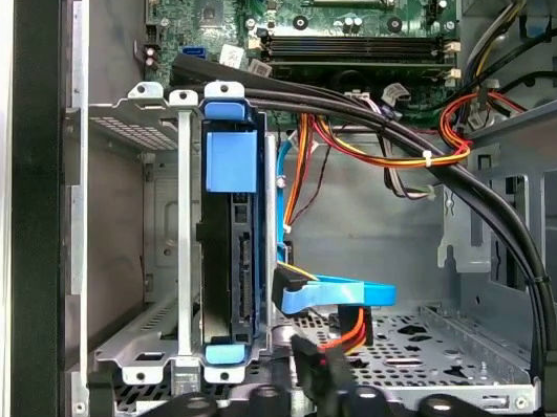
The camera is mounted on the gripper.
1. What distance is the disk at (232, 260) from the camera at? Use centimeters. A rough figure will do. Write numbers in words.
eighteen centimetres
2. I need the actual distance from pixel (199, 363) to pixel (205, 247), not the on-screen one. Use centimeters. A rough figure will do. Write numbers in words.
five centimetres
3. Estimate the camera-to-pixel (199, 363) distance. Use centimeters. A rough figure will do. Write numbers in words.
eighteen centimetres
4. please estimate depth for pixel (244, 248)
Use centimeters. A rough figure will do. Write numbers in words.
nineteen centimetres
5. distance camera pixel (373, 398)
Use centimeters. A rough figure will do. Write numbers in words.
eleven centimetres
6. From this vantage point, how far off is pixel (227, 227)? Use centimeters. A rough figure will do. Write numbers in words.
eighteen centimetres
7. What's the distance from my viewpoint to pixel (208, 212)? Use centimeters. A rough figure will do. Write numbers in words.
eighteen centimetres
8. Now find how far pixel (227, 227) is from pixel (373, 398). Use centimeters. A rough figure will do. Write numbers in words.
ten centimetres
